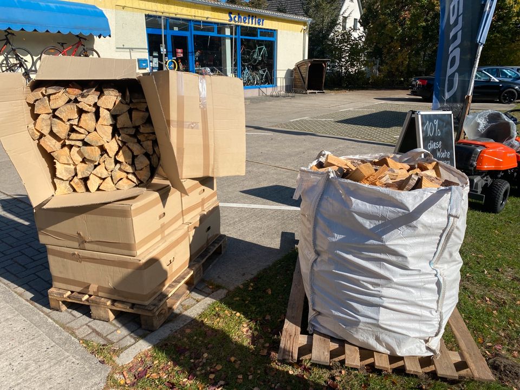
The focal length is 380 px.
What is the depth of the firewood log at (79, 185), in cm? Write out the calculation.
Edges: (74, 177), (84, 192)
Actual size: about 14.0 cm
Apparent size = sqrt((84 - 74)^2 + (192 - 177)^2) = 18 px
Depth = focal length * actual size / apparent size = 380 * 14.0 / 18 = 295.6 cm
